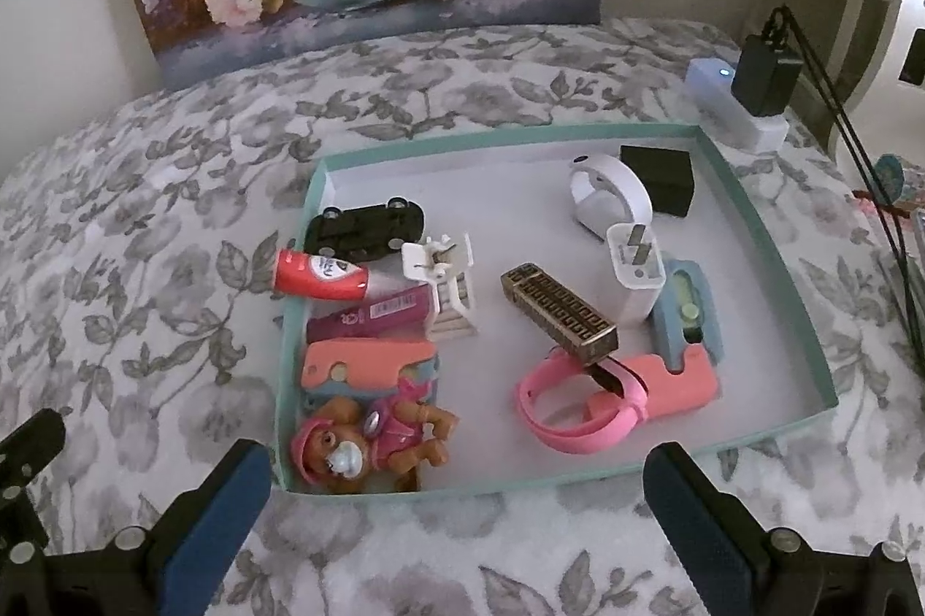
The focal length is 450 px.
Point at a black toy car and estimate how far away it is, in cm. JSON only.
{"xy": [370, 233], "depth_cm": 26.8}
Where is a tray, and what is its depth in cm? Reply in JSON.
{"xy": [500, 187], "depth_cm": 30.7}
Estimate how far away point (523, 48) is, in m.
0.420
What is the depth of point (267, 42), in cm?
46.5
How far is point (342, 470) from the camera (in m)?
0.188
